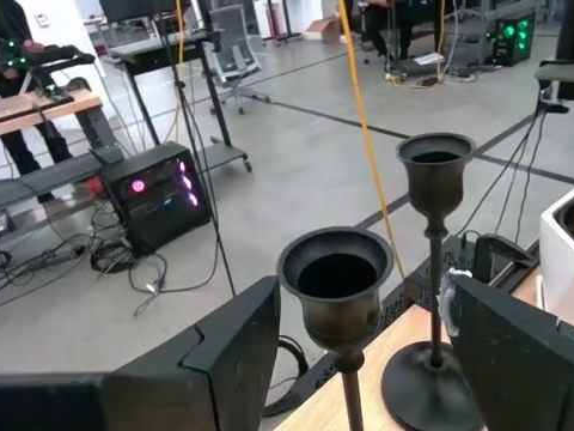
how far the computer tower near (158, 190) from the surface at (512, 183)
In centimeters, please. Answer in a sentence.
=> Measured point to point, the computer tower near (158, 190) and the surface at (512, 183) are 198.0 cm apart.
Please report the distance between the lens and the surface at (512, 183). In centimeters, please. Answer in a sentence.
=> Along the camera's viewing axis, the surface at (512, 183) is 199.7 cm out.
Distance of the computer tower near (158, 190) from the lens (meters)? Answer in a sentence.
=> The distance between the lens and the computer tower near (158, 190) is 2.294 m.
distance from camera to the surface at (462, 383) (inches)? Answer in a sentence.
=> Looking through the camera, the surface at (462, 383) is about 8.7 in away.
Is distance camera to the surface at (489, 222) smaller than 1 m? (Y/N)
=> N.
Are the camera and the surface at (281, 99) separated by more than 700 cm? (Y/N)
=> N.
